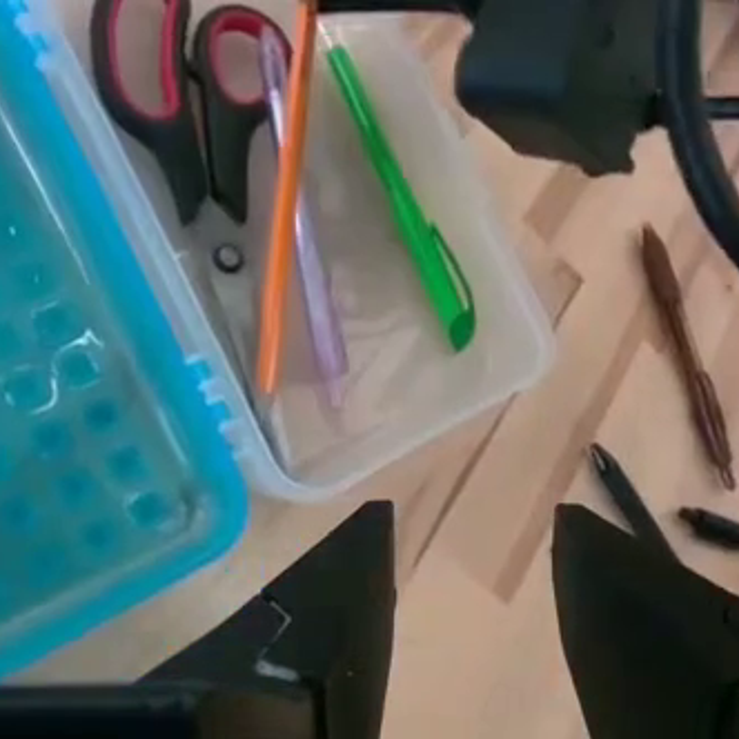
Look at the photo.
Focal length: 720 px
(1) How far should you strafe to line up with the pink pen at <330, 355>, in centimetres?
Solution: Something like 4.0 centimetres to the left.
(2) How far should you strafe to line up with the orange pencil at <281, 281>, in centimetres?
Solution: Something like 5.6 centimetres to the left.
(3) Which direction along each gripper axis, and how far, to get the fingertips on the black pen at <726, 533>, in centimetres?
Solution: You'd move 14.5 centimetres to the right, 12.3 centimetres down and 21.5 centimetres forward.
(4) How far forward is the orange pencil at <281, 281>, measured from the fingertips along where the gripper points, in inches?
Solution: Around 6.3 inches forward.
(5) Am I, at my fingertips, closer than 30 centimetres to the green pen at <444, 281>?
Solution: yep
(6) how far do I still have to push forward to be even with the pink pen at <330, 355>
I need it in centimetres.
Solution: Still 16.6 centimetres.
